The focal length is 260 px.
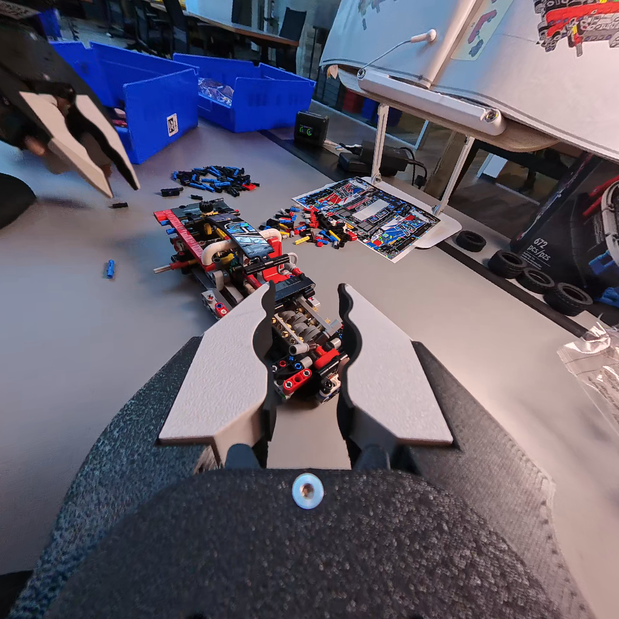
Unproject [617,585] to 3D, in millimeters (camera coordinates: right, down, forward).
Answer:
(186, 166, 156)

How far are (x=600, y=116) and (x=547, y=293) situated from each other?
0.20 meters

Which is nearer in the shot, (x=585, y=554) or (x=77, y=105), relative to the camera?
(x=585, y=554)

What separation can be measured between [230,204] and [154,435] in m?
0.38

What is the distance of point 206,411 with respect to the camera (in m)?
0.07

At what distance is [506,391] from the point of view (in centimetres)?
24.0

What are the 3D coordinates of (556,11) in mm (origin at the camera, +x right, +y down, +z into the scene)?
(238, -287, 250)

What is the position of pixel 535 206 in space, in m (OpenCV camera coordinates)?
(2.467, -1.127, 2.833)

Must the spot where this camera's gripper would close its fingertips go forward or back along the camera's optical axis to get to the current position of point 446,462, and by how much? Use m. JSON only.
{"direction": "back", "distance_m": 0.095}

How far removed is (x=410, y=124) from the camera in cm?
438.4

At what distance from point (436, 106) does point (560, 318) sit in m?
0.31

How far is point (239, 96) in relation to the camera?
0.55 meters

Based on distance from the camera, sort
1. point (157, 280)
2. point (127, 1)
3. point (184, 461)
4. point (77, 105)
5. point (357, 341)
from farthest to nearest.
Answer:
point (127, 1) → point (77, 105) → point (157, 280) → point (357, 341) → point (184, 461)

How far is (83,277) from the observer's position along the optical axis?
24.6 cm

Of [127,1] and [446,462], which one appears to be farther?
[127,1]

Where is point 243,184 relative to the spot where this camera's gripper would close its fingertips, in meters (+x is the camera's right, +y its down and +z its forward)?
(-0.110, -0.193, 0.278)

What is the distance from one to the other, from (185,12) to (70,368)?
423.5cm

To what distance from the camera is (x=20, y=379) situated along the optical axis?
17.7cm

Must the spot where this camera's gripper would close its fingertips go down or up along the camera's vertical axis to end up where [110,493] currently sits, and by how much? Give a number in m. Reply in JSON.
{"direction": "down", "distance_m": 0.052}

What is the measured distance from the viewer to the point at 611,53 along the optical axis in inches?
9.43

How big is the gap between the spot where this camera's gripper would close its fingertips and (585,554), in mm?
243

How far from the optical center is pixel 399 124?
14.463 ft

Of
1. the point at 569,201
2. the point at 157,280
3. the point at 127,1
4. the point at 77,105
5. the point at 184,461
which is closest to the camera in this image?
the point at 184,461

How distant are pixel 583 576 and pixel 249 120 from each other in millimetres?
817

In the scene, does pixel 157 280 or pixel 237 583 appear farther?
pixel 157 280

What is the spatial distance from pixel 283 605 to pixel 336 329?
0.582 ft

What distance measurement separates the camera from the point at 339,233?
14.67 inches
